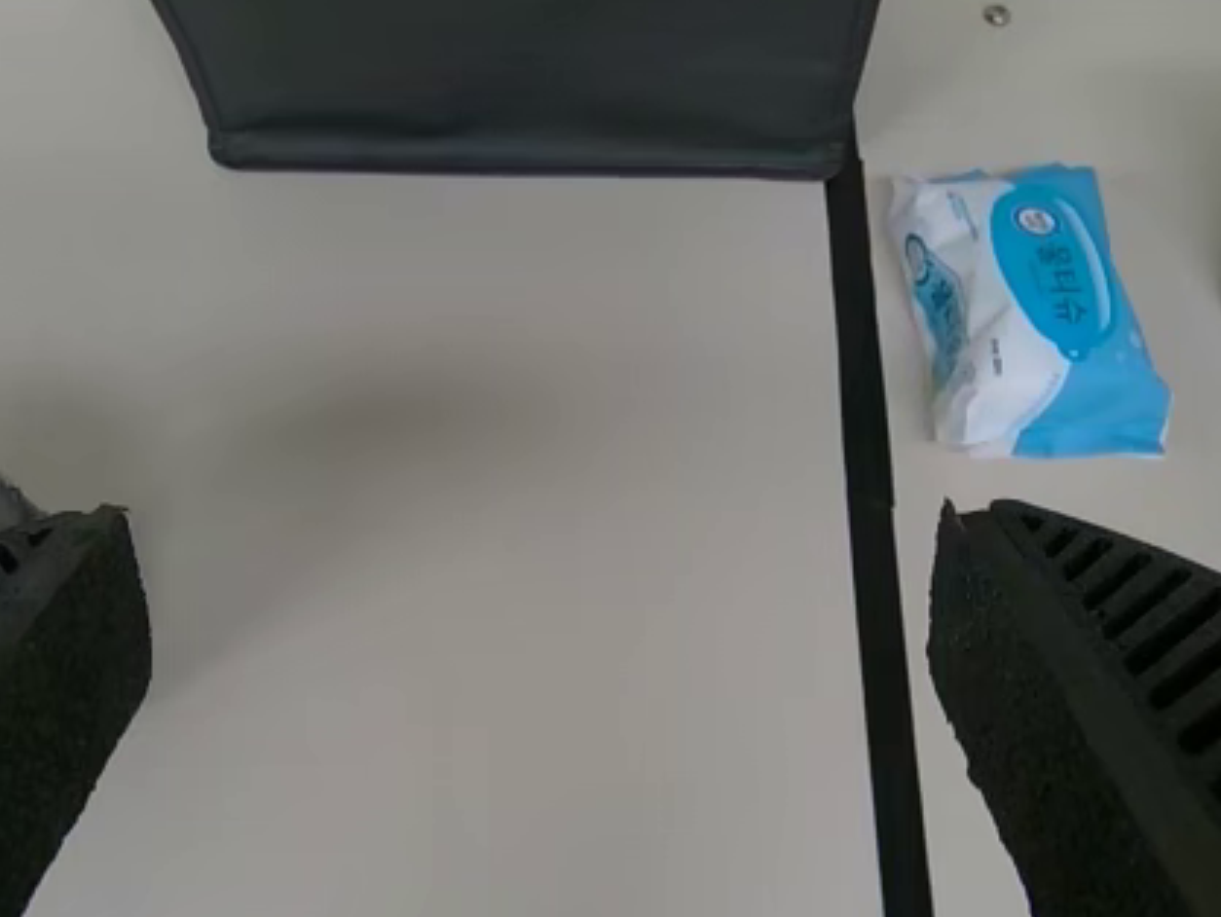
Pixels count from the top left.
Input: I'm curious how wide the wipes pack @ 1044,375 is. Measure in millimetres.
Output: Around 80mm, I'd say.
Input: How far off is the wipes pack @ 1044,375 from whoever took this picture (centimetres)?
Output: Roughly 43.9cm from the viewpoint.
